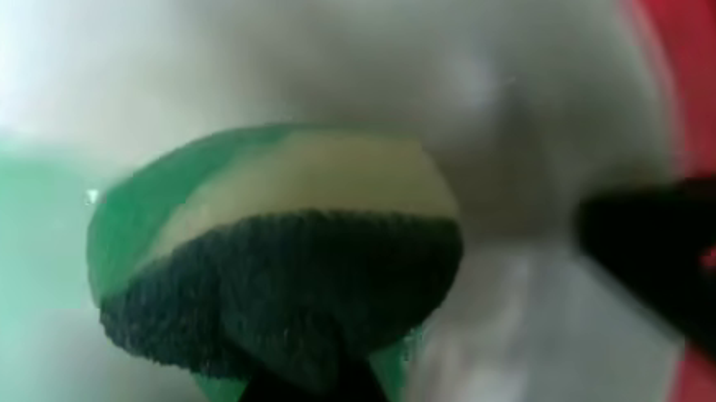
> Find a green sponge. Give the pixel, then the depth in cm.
(276, 258), 8.3 centimetres
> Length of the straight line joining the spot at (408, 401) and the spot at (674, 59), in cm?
10.3 centimetres
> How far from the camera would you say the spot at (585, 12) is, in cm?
10.5 centimetres
